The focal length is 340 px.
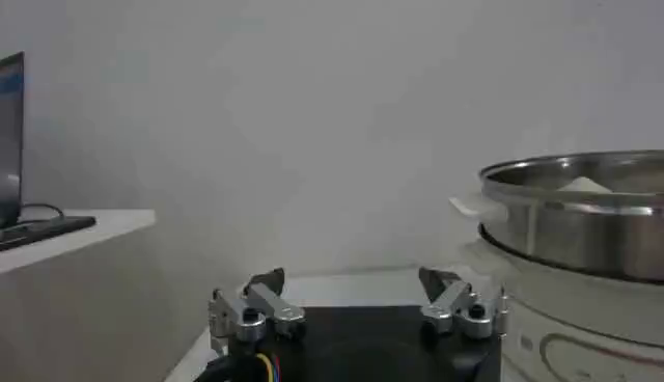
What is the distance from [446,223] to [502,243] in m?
0.345

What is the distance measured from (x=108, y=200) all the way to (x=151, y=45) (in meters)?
0.360

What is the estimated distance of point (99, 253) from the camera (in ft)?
2.670

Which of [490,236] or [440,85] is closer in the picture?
[490,236]

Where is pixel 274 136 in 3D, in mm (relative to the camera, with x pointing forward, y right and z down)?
(711, -121, -122)

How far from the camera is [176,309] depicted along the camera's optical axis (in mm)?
825

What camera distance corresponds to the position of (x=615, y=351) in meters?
0.294

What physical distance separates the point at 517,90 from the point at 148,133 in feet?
2.477

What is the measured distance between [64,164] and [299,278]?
59.3cm

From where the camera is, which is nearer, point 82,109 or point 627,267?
point 627,267

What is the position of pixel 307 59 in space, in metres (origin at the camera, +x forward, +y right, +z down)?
(0.673, -0.050, -0.267)

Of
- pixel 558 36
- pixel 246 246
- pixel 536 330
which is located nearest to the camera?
pixel 536 330

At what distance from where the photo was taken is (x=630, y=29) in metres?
0.605

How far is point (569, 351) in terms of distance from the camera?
0.318 meters

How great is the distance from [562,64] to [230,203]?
709 mm

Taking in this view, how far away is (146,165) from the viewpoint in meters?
0.752

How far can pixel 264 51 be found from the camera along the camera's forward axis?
0.678m

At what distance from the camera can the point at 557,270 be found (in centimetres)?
30.7

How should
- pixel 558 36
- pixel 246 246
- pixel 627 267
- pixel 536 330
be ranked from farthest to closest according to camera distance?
pixel 246 246
pixel 558 36
pixel 536 330
pixel 627 267

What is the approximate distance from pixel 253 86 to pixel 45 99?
473 millimetres

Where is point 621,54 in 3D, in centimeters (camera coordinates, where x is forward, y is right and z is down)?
(61.4, 52.2, -25.4)

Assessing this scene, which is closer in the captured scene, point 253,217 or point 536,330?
point 536,330

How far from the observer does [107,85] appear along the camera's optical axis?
72.5 cm
